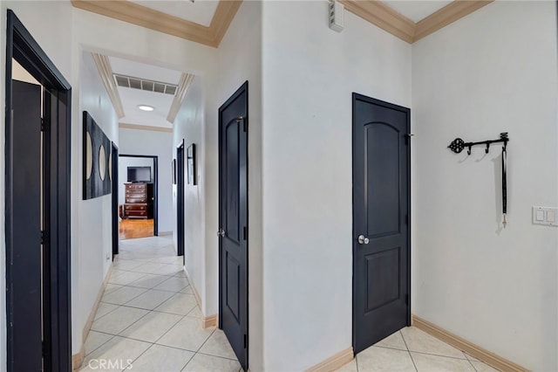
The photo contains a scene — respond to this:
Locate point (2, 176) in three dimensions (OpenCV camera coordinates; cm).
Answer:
(-108, -4, 96)

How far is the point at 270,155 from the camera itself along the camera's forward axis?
5.10 ft

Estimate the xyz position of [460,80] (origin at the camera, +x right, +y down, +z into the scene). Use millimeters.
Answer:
(1521, -879, 2055)

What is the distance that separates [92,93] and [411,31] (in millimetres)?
3209

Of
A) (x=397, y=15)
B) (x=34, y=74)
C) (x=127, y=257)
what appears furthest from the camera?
(x=127, y=257)

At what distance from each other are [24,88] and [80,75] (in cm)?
50

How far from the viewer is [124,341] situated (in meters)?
2.17

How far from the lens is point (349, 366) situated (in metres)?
1.86

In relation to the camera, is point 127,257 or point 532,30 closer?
point 532,30

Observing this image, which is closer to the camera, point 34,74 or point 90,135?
point 34,74

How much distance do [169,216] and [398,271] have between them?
19.2 feet

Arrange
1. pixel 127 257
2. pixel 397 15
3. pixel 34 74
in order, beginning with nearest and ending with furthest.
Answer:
1. pixel 34 74
2. pixel 397 15
3. pixel 127 257

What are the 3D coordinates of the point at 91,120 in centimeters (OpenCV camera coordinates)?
(-178, -62, 233)

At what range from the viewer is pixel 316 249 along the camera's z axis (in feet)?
5.73

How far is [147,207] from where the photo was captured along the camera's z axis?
997 centimetres

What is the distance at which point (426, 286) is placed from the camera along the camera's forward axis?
2.29 metres

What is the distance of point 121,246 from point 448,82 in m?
6.35

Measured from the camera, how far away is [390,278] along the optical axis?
222 centimetres

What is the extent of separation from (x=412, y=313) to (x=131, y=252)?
5.00 metres

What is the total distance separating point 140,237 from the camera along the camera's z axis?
627 cm

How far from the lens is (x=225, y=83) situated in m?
2.18

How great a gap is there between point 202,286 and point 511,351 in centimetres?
257

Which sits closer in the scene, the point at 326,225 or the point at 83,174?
the point at 326,225
